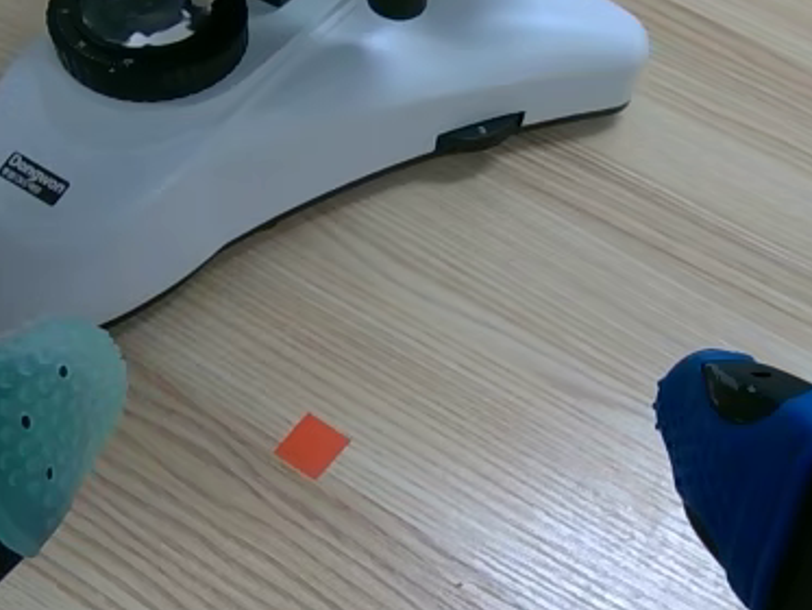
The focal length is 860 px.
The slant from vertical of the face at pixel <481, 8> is 79 deg.
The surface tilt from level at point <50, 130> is 25 deg.
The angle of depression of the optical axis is 56 deg.
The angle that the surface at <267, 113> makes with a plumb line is 40 deg.
